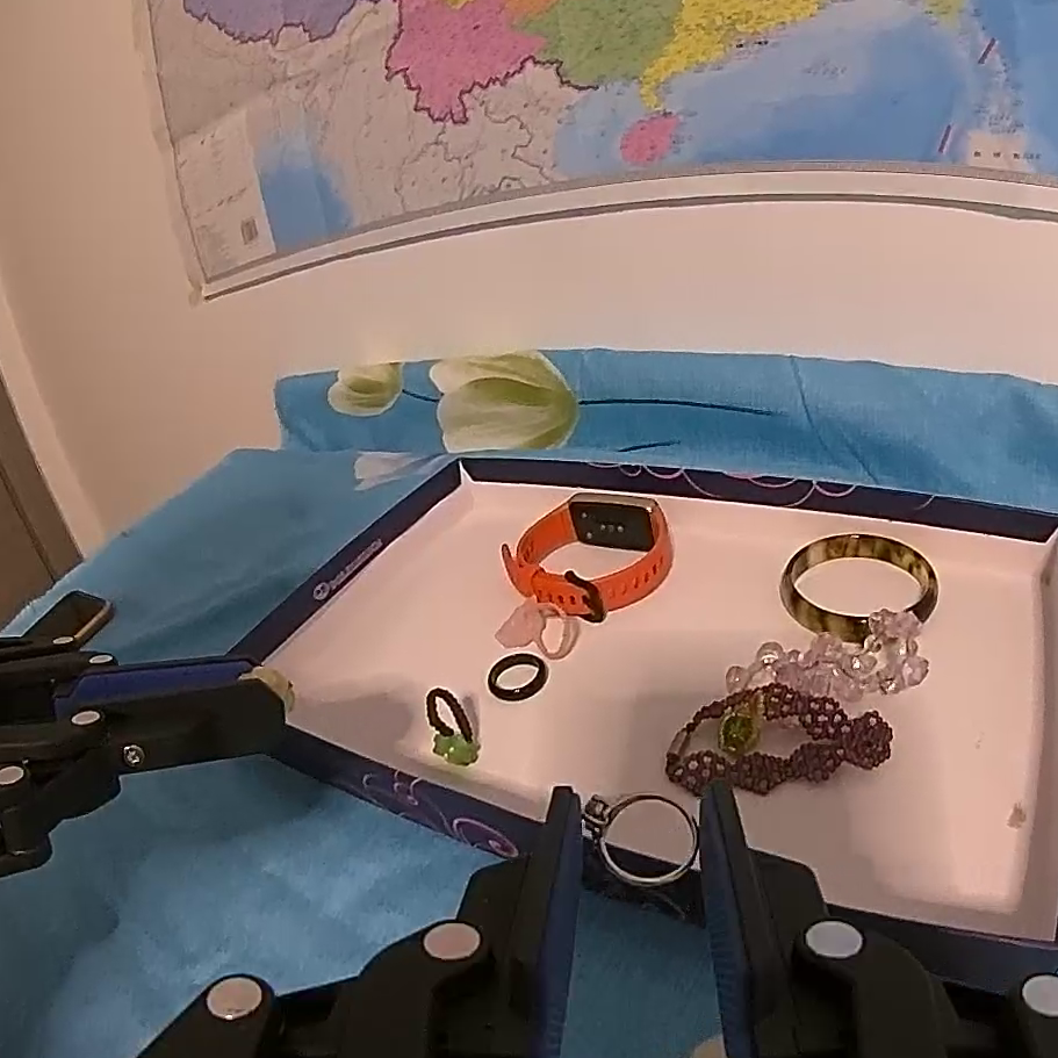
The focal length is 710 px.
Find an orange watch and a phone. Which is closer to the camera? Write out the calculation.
Orange watch: at (628, 524), depth ~ 30.9 cm
Phone: at (80, 612), depth ~ 35.7 cm
Depths: 30.9 < 35.7
Closer to the camera: orange watch
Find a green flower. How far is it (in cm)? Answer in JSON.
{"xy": [505, 397], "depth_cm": 45.8}
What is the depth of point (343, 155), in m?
0.404
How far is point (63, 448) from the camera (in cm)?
97.5
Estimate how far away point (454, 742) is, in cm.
22.6
